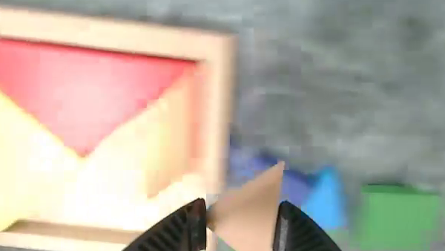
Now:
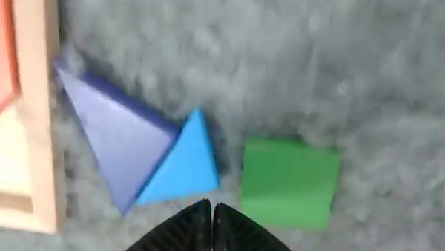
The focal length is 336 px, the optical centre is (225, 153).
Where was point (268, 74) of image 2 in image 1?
[387, 141]
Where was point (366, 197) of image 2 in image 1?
out of view
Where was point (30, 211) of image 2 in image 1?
hidden
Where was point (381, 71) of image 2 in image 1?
out of view
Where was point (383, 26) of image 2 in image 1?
out of view
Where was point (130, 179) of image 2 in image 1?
hidden
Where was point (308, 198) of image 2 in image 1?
[415, 229]
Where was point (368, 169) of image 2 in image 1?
out of view
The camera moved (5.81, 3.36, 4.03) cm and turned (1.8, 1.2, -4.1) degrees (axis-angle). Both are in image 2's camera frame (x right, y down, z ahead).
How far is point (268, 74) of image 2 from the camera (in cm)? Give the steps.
Same point in image 1: (387, 141)
Lens distortion: small
Without the rotation = (387, 141) rotated by (-1.8, -1.2, 4.1) degrees = (378, 163)
Parallax in x = 378 − 268 = 110 px
Pixels from centre = 378 − 225 = 153 px
Depth = (focal length × move right − pixels from centre × move ahead) ÷ parallax = (336 × 5.81 − 153 × 4.03) ÷ 110 = (1952.16 − 616.59) ÷ 110 = 1335.57 ÷ 110 = 12.1 cm
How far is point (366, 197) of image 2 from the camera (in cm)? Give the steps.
Same point in image 1: out of view, so can't triangulate
Estimated depth ≈ 14.4 cm
